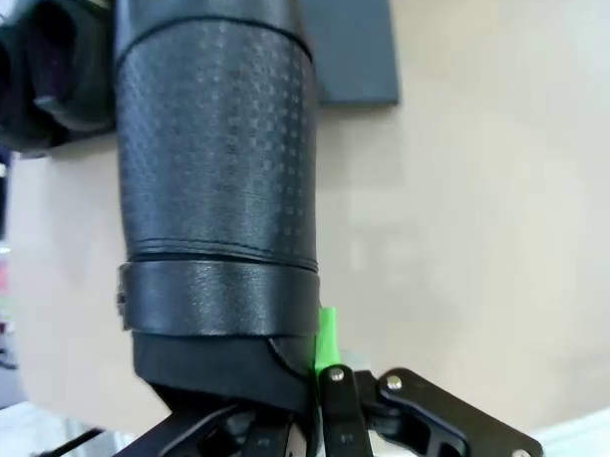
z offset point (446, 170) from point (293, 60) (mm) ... 237
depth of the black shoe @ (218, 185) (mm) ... 92
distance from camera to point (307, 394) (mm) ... 102
